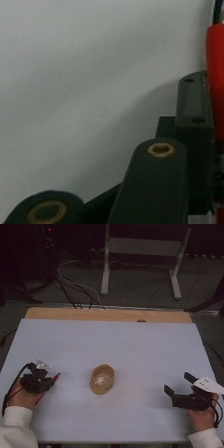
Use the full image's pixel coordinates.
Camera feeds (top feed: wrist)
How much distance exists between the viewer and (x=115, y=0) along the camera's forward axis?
0.411 feet

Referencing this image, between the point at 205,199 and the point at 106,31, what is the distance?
0.241ft

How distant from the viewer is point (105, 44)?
0.12m

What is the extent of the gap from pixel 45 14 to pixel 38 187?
64 mm

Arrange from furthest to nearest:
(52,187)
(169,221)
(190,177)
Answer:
(52,187)
(190,177)
(169,221)

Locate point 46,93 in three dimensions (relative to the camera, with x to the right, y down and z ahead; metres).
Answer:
(-0.022, -0.007, 0.125)

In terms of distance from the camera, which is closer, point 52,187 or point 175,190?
point 175,190

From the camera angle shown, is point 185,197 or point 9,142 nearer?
point 185,197

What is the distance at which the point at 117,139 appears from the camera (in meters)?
0.12

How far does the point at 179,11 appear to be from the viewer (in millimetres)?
118

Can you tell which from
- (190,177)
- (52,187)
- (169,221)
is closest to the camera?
(169,221)

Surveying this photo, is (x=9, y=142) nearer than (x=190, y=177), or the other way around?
(x=190, y=177)

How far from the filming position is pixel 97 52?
12.3 cm

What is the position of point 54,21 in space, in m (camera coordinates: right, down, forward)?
(-0.021, -0.034, 0.130)

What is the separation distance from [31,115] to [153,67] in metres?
0.05

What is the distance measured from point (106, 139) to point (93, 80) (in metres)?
0.02

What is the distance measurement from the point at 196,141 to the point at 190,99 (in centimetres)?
1.4

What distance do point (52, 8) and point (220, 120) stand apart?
0.08 m

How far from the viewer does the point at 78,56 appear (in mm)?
125

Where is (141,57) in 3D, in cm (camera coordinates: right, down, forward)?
(1.1, -2.0, 11.9)

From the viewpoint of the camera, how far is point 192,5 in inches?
4.63

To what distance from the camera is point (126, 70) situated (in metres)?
0.12

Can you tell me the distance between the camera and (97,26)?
125 mm
